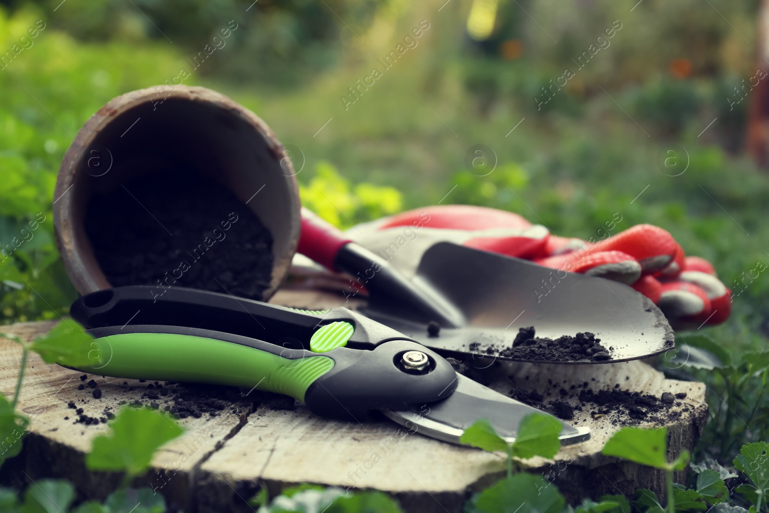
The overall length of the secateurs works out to 0.21 metres.
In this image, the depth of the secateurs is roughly 0.34 metres.
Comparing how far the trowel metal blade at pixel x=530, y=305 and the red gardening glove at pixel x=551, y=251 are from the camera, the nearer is the trowel metal blade.
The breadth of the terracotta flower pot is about 0.11 metres.
